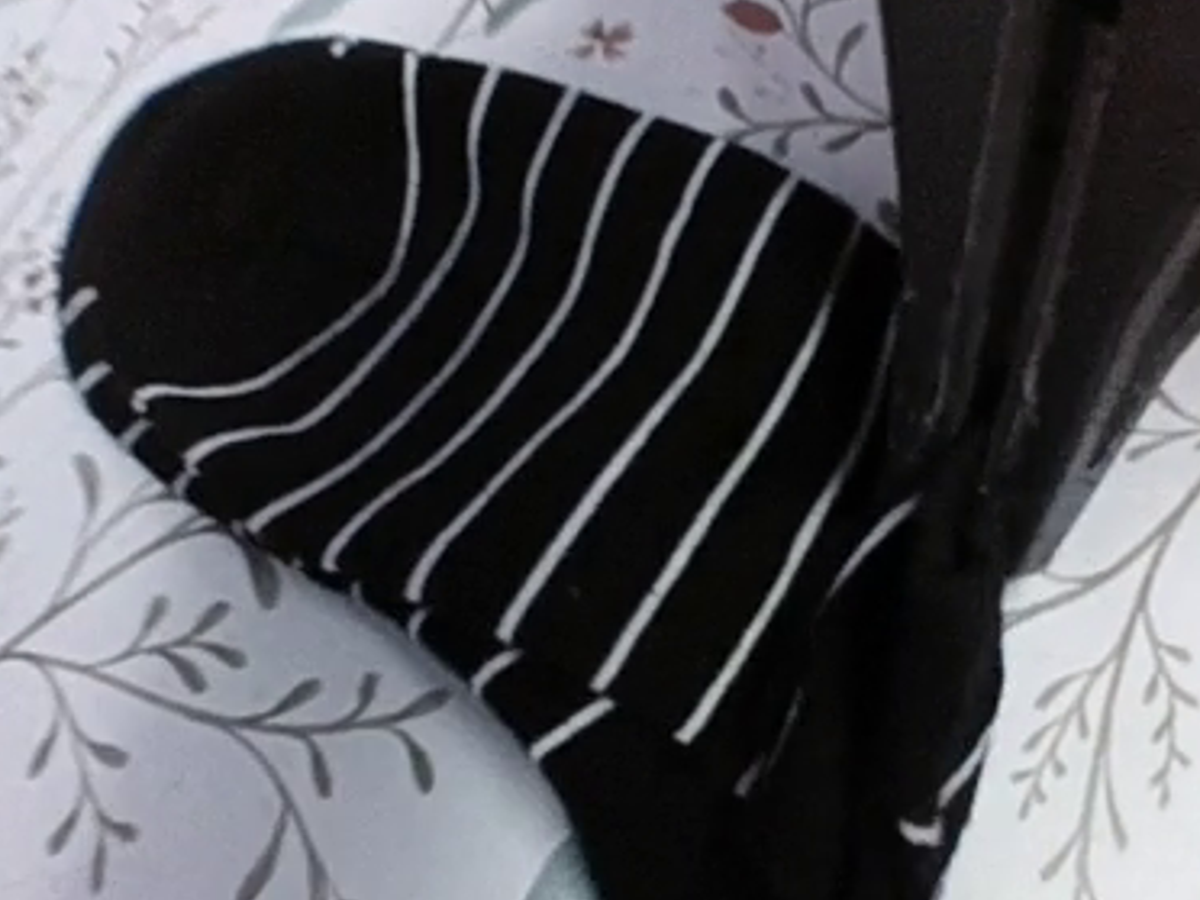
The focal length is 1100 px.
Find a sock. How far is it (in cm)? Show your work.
Location: (495, 343)
Opposite edges: (427, 643), (865, 229)
Apparent span = √((865 - 427)² + (643 - 229)²) = 603 px
Actual span ≈ 8.0 cm
Distance = focal length × actual span / apparent span = 1100 × 8.0 / 603 = 14.6 cm
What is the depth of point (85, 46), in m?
0.18
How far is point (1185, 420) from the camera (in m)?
0.14
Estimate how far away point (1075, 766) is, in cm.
12.5
